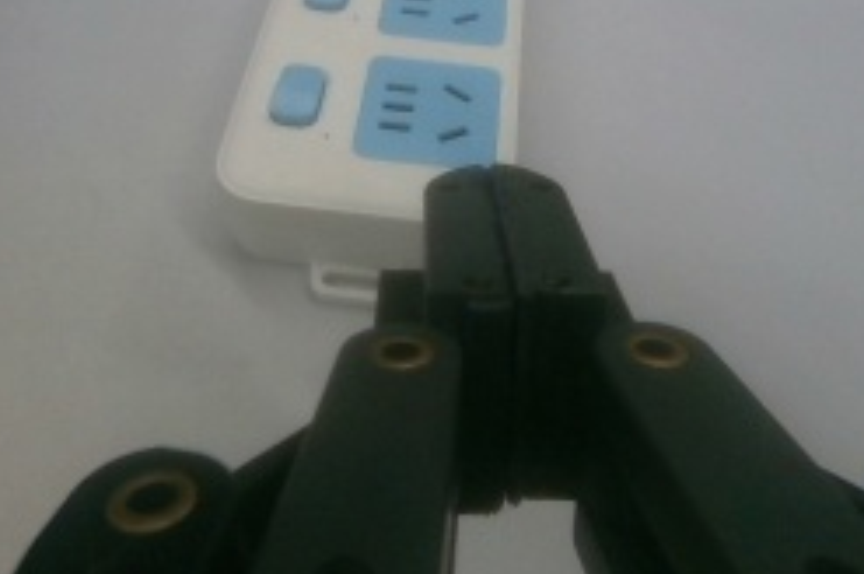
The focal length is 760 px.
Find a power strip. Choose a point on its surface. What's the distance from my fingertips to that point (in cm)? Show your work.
Where the fingertips would meet: pixel (478, 222), depth ≈ 11.2 cm
Power strip: pixel (376, 103), depth ≈ 19.1 cm
Ahead = object depth − fingertip depth = 19.1 − 11.2 = 7.9 cm
Right of the fingertips ≈ -1.9 cm
Down from the fingertips ≈ -2.5 cm
Straight-line distance = √(ahead² + right² + down²) = √(7.9² + (-1.9)² + (-2.5)²) = 8.5 cm
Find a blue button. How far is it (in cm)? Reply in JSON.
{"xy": [299, 92], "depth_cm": 19.0}
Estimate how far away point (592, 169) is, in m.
0.221
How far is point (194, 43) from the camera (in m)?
0.243
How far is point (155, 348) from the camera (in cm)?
18.2
